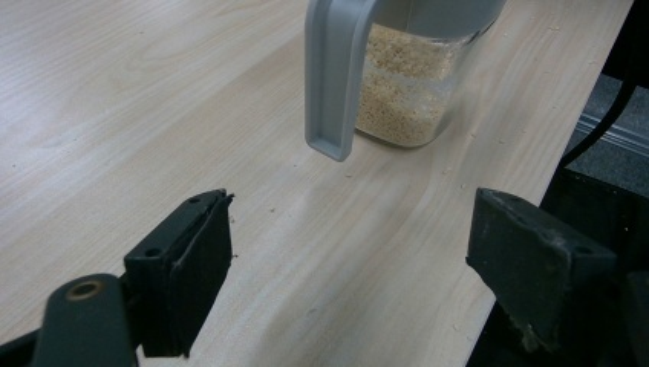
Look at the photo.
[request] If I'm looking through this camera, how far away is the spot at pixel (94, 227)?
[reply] 15.9 cm
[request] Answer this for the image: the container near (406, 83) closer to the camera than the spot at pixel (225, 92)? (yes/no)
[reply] Yes
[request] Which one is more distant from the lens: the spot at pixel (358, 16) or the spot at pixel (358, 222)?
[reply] The spot at pixel (358, 222)
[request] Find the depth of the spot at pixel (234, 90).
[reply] 21.3 cm
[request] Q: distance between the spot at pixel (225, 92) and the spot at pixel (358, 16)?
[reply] 13.0 cm
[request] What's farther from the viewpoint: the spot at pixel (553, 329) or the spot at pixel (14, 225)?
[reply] The spot at pixel (14, 225)
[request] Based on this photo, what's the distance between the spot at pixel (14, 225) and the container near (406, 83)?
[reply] 19.8 cm
